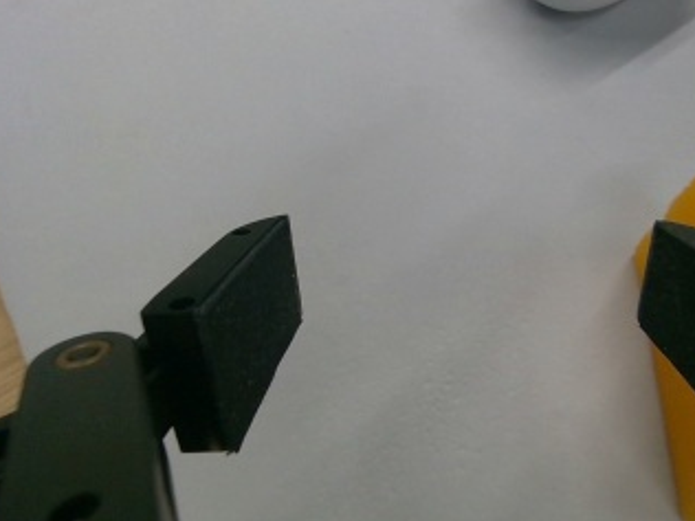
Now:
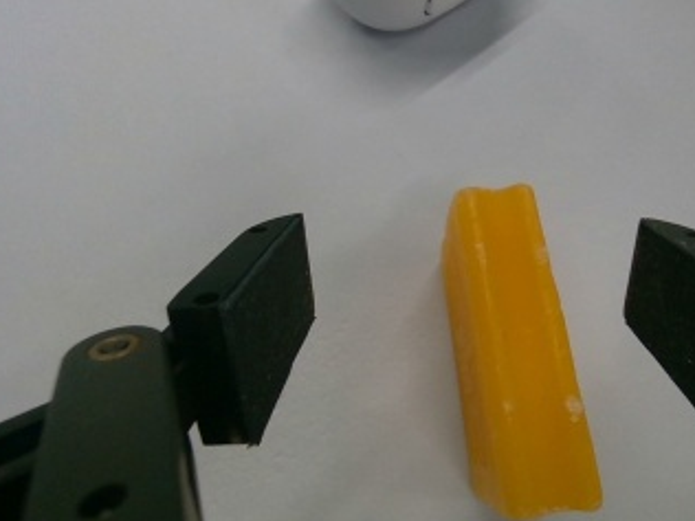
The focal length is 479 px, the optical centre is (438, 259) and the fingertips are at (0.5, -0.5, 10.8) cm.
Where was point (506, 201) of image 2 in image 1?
out of view
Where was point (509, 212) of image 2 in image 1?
out of view
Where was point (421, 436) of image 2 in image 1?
[616, 446]
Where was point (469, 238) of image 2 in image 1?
out of view
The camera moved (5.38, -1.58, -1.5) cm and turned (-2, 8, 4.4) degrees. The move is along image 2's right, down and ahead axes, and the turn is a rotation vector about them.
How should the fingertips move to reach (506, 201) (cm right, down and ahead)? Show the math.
Match in image 1: out of view, so can't triangulate
Depth by eye: about 17.2 cm
Right of the camera = (x - centre x) * depth / focal length = (506 - 438) * 17.2 / 479 = 2.4 cm
Down from the camera = (y - centre y) * depth / focal length = (201 - 259) * 17.2 / 479 = -2.1 cm
From the fingertips = (right, down, depth) - fingertips = (2.4, -2.1, 17.2) - (0.5, -0.5, 10.8) = (1.9, -1.6, 6.4) cm
Between the fingers? no
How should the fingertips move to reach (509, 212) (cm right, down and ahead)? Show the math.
Match in image 1: out of view, so can't triangulate
Depth by eye: about 17.1 cm
Right of the camera = (x - centre x) * depth / focal length = (509 - 438) * 17.1 / 479 = 2.5 cm
Down from the camera = (y - centre y) * depth / focal length = (212 - 259) * 17.1 / 479 = -1.7 cm
From the fingertips = (right, down, depth) - fingertips = (2.5, -1.7, 17.1) - (0.5, -0.5, 10.8) = (2.0, -1.2, 6.3) cm
Between the fingers? no
